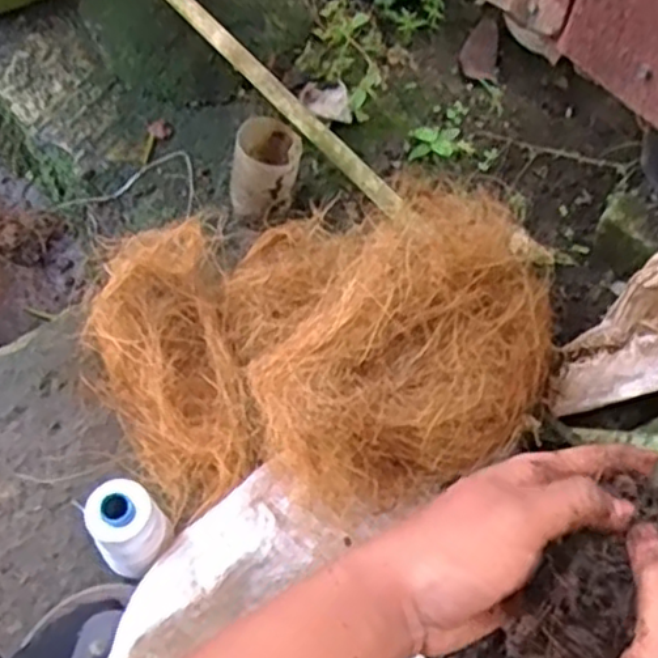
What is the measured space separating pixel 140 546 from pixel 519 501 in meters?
0.36

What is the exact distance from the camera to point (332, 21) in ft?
3.12

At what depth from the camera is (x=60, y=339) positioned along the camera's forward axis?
0.79m

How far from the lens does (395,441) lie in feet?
2.23

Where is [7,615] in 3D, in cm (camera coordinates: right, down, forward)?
(-26.2, 23.3, 69.0)

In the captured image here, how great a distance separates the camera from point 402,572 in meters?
0.37

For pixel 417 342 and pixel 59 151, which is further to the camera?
pixel 59 151

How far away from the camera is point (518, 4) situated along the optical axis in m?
0.67

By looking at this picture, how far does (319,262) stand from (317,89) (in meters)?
0.28

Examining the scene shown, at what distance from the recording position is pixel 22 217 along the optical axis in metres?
1.03

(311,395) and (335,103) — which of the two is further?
(335,103)

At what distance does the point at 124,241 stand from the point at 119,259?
0.081ft

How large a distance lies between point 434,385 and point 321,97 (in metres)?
0.41

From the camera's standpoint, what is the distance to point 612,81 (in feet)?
2.13

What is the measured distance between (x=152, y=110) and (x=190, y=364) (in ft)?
1.11

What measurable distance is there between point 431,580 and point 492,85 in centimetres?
72.2

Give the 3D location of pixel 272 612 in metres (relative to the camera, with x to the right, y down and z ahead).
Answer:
(-0.024, 0.123, 0.369)

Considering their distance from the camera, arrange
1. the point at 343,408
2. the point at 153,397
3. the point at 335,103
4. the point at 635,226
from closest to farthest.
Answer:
the point at 343,408, the point at 153,397, the point at 635,226, the point at 335,103

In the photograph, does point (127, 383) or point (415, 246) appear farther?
point (127, 383)

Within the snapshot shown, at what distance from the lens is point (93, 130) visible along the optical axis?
93.8 centimetres

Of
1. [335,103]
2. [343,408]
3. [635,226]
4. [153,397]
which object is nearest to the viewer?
[343,408]

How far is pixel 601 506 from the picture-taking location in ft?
1.24

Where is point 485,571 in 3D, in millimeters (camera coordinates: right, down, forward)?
(67, 103, 365)
